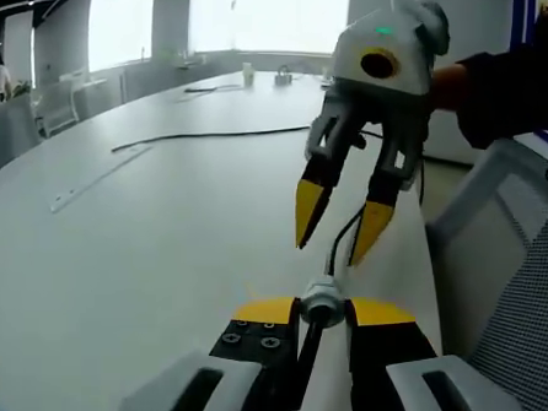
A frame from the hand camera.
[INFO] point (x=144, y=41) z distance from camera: 2.61 m
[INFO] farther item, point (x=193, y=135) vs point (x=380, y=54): Point (x=193, y=135)
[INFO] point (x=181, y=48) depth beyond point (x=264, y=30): 0.35 m
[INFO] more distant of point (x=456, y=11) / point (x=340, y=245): Point (x=456, y=11)
